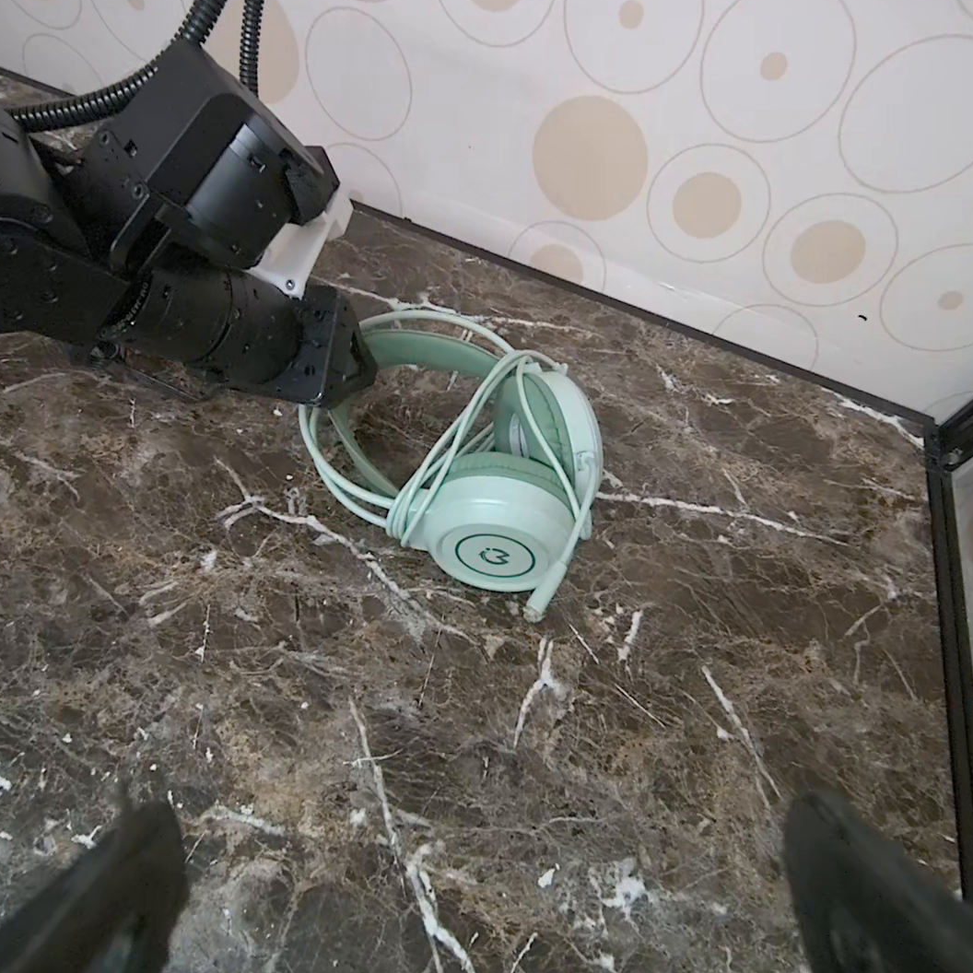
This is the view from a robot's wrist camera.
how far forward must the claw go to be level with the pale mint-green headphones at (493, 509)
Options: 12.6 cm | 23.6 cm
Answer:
23.6 cm
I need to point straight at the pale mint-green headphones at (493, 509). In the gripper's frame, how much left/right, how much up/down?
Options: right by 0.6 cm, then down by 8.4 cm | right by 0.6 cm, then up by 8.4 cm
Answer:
right by 0.6 cm, then down by 8.4 cm
